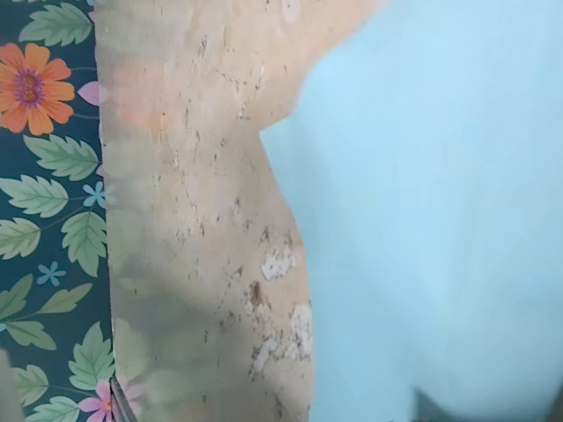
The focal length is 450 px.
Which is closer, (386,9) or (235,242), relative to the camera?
(386,9)

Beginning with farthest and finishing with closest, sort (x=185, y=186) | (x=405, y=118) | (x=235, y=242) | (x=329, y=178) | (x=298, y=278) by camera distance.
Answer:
(x=185, y=186) > (x=235, y=242) > (x=298, y=278) > (x=329, y=178) > (x=405, y=118)

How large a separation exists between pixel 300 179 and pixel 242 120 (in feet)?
0.200

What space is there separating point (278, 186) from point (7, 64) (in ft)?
2.012

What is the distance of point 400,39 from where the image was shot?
8.9 centimetres

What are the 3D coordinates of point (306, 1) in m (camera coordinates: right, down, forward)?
(0.008, -0.057, 0.131)

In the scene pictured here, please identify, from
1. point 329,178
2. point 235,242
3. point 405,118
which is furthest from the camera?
point 235,242

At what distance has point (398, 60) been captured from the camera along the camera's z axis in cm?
8.9

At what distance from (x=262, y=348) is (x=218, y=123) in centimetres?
9.5

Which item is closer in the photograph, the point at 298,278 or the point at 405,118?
the point at 405,118

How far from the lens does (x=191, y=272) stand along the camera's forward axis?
0.274m

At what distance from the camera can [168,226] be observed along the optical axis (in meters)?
0.315

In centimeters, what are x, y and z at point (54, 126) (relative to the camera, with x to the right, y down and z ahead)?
(-27.9, -10.4, 67.0)

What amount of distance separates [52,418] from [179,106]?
55.0 centimetres

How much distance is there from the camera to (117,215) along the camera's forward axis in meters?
0.555

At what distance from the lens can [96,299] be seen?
2.262ft

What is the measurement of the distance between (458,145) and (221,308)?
0.553 feet

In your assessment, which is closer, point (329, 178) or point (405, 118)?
point (405, 118)

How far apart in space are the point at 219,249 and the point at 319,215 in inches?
4.15

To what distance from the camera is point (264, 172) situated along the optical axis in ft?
0.551

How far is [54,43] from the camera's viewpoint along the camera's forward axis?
2.192 feet

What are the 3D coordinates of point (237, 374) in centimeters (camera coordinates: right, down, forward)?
(-1.6, 6.6, 20.8)

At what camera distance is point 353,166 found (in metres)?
0.107
